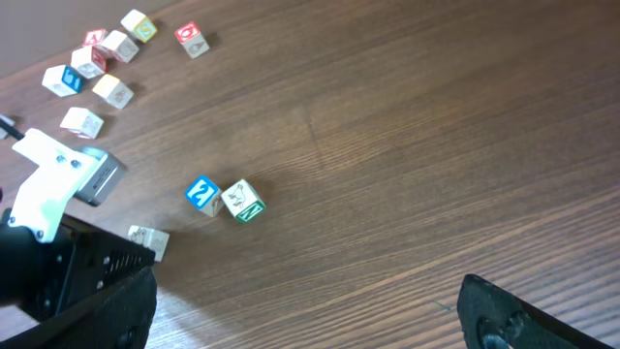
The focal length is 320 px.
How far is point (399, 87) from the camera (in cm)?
36.7
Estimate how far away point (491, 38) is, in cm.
37.0
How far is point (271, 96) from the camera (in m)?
0.40
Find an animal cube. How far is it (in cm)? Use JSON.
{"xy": [244, 203], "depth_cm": 31.4}
